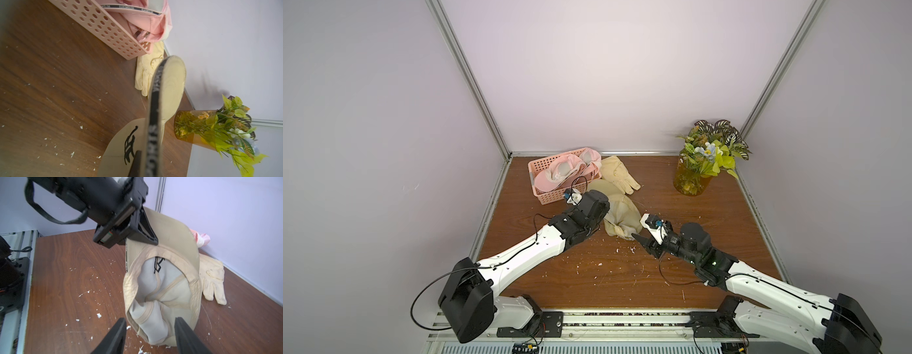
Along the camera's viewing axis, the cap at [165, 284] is 23.5 centimetres out.
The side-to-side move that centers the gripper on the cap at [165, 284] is 4.4 centimetres to the right.
